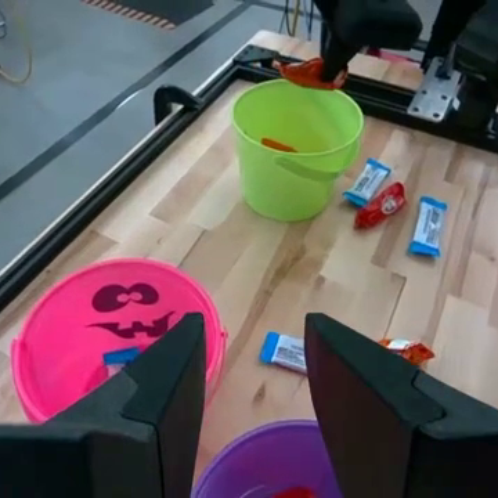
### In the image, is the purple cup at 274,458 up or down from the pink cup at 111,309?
down

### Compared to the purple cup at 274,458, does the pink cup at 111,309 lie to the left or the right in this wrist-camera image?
left

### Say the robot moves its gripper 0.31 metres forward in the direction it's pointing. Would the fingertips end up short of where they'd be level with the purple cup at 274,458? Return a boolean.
false

